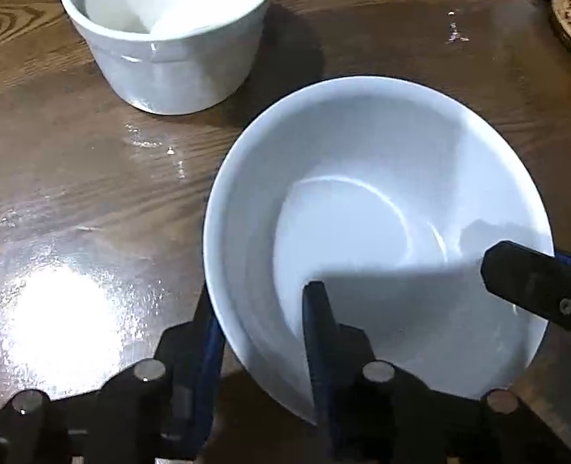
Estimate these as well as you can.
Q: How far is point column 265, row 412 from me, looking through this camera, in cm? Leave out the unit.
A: 14
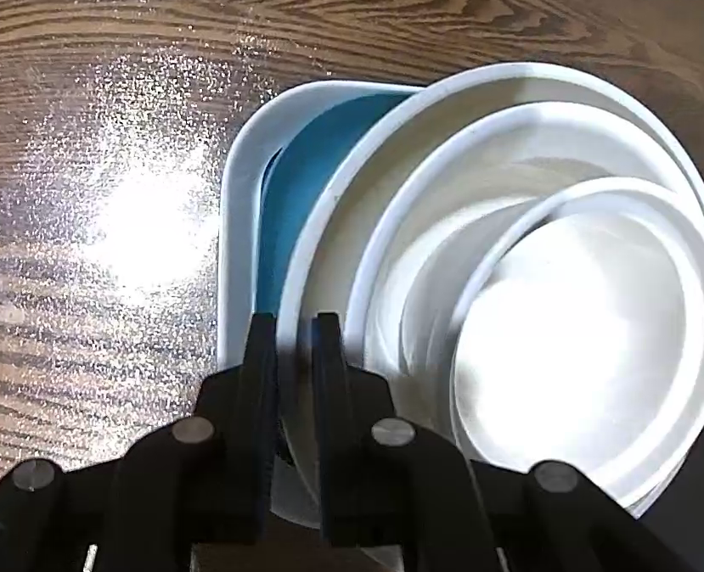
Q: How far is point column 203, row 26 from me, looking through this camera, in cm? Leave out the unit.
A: 18
